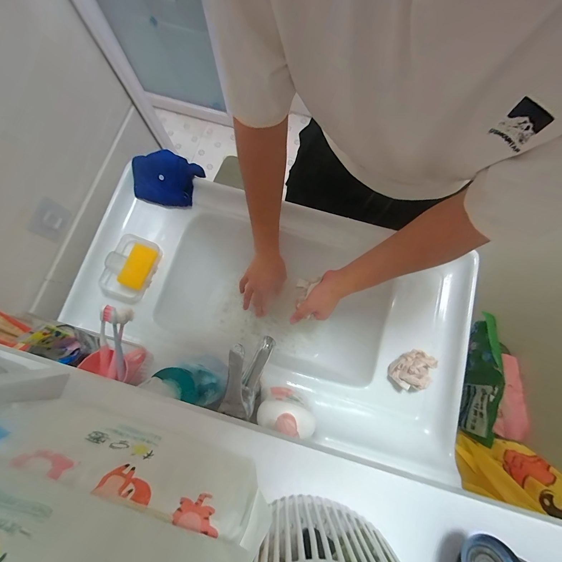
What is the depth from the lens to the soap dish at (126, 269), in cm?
57.3
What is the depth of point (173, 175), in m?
0.587
